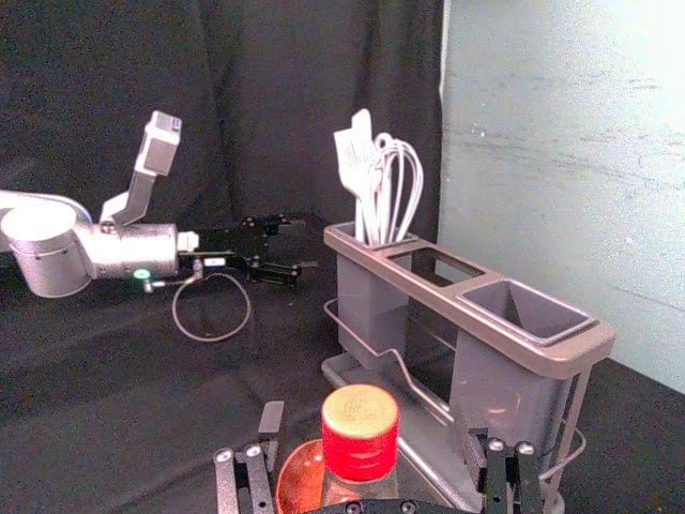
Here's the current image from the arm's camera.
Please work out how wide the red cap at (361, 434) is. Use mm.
28
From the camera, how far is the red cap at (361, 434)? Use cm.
14.9
